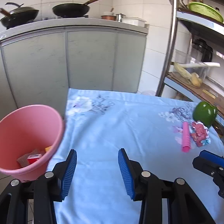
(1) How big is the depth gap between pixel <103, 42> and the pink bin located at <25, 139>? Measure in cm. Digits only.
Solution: 43.6
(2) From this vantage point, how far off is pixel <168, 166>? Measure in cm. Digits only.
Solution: 21.9
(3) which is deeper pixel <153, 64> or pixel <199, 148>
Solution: pixel <153, 64>
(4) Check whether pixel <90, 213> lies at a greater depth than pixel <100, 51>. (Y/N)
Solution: N
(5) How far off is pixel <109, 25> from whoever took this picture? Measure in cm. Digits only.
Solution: 70.3
